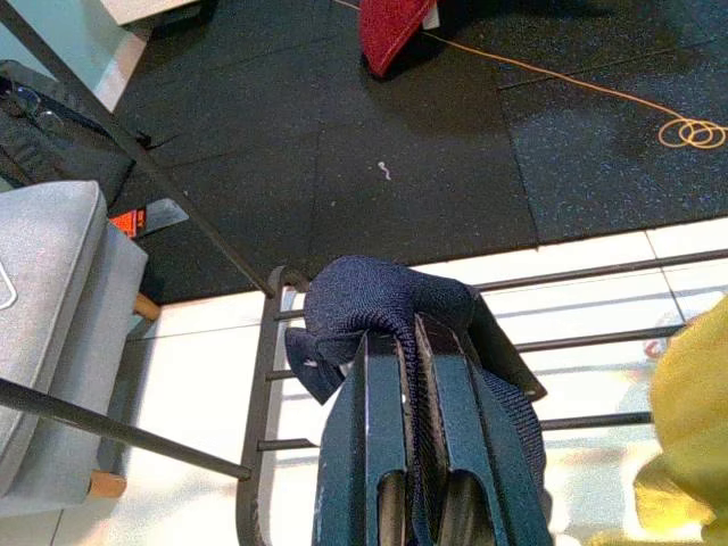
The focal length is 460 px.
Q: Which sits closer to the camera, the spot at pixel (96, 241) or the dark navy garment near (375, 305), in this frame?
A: dark navy garment near (375, 305)
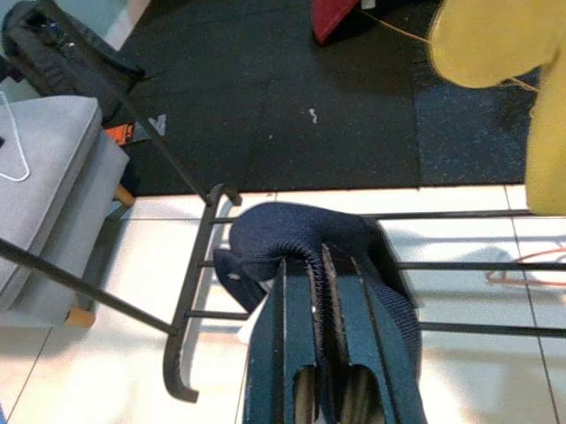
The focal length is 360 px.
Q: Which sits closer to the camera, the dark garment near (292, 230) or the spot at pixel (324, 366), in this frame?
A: spot at pixel (324, 366)
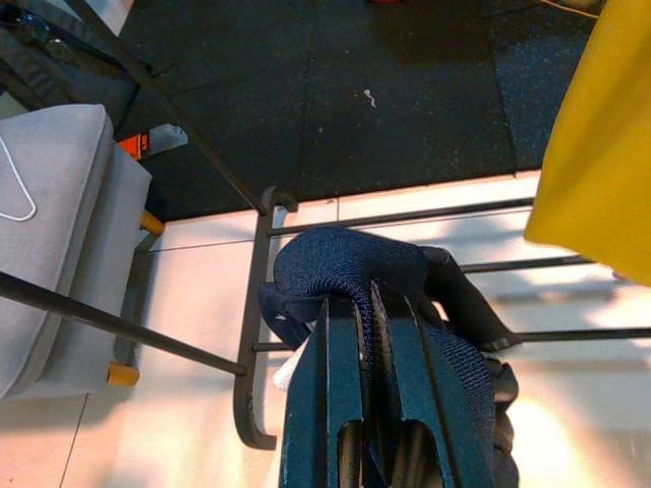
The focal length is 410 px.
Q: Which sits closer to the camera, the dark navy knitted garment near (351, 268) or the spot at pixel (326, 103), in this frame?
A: dark navy knitted garment near (351, 268)
